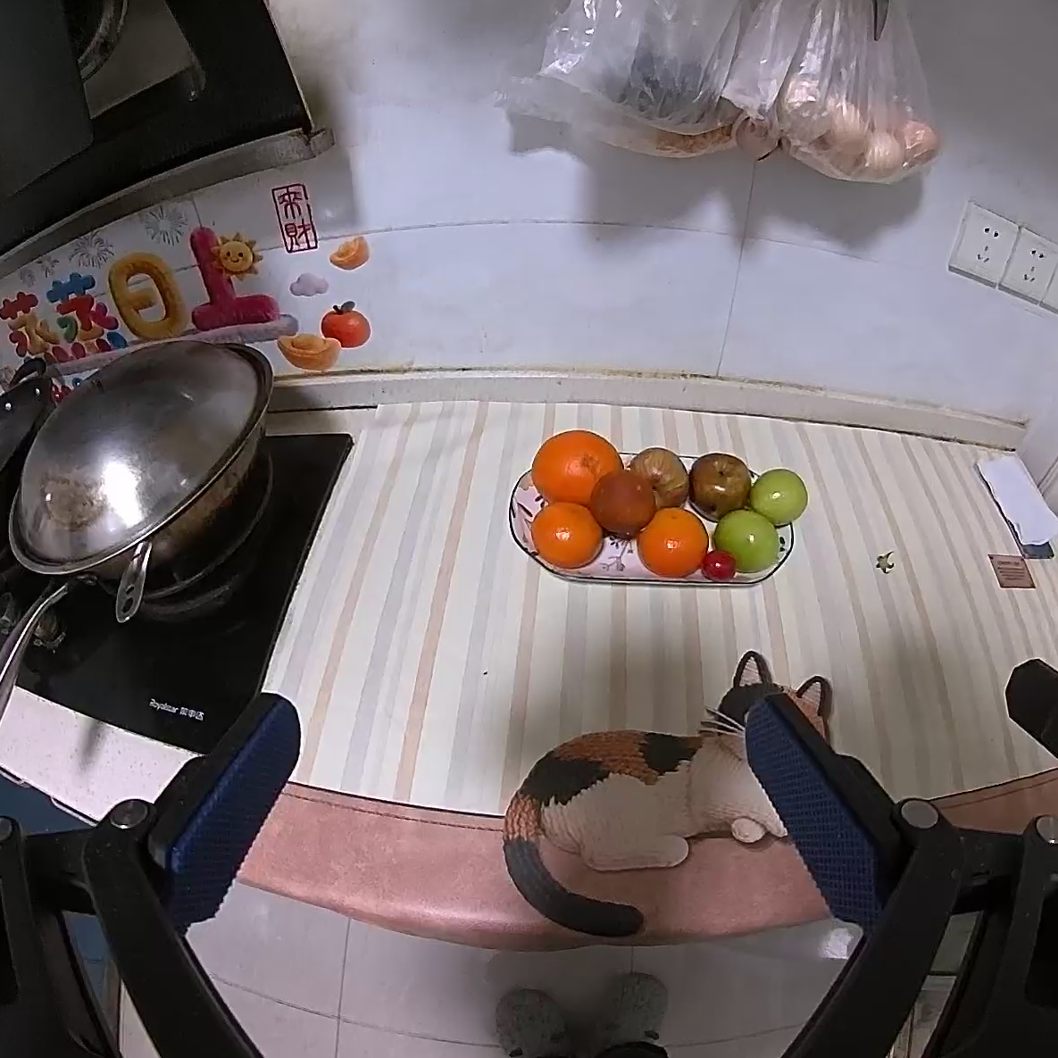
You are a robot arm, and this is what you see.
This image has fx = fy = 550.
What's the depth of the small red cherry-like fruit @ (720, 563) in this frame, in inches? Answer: Around 17 inches.
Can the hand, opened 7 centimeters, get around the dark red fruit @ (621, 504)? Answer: Yes
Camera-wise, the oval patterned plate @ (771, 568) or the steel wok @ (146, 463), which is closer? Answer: The closer one is the steel wok.
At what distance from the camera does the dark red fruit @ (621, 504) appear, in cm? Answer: Estimated at 45 centimeters.
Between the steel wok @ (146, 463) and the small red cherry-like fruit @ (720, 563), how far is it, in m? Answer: Looks like 0.49 meters.
